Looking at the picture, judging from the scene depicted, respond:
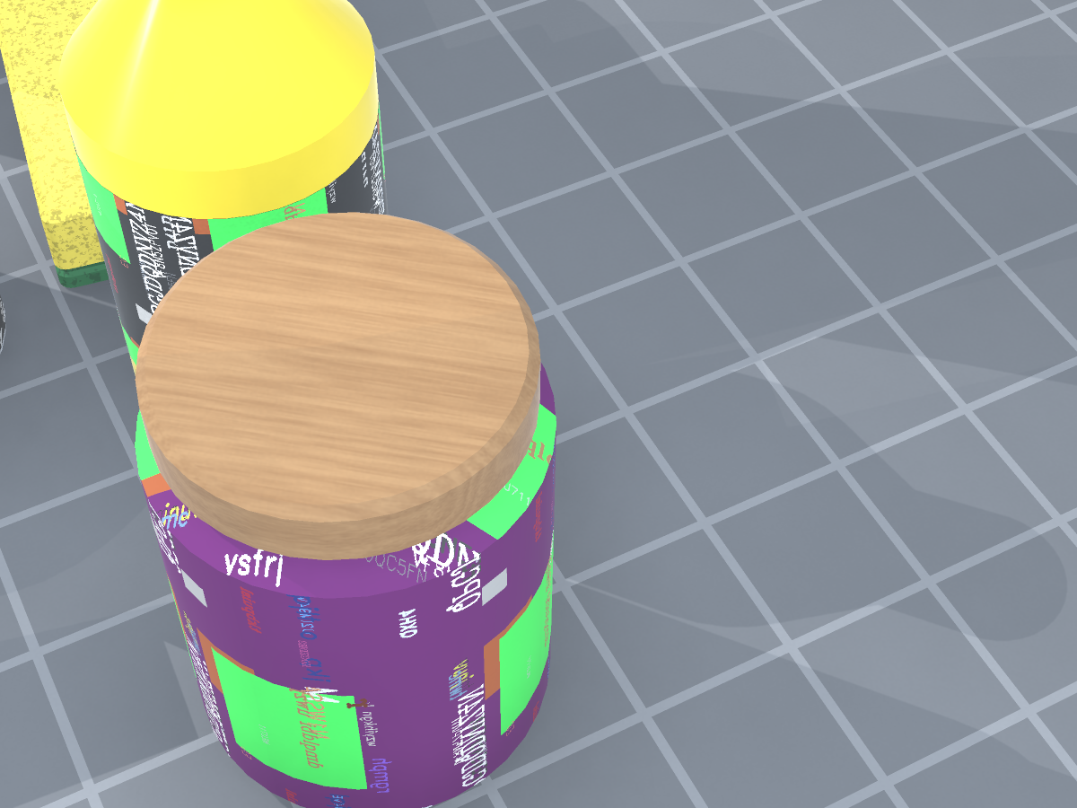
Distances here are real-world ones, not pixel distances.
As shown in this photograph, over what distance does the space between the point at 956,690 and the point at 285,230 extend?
0.589 ft

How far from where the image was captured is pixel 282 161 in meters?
0.360

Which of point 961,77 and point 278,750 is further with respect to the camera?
point 961,77

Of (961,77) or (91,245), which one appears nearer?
(91,245)

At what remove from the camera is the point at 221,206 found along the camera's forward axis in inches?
14.35

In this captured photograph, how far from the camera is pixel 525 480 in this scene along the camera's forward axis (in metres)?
0.313

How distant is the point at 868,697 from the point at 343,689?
0.127 m

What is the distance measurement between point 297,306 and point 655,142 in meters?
0.207

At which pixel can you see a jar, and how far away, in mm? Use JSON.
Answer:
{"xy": [354, 505], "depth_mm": 288}

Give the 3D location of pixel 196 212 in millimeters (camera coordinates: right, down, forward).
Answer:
(-70, -39, 366)

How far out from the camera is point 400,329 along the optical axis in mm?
311

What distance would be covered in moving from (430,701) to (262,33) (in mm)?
135

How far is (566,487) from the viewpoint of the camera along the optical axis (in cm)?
42.5

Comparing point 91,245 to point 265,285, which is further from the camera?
point 91,245

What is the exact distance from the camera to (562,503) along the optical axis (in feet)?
1.386

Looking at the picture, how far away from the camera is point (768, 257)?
0.472 metres

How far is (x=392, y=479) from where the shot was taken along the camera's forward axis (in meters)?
0.291

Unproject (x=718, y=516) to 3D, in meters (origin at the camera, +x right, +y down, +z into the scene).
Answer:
(0.042, 0.026, 0.420)
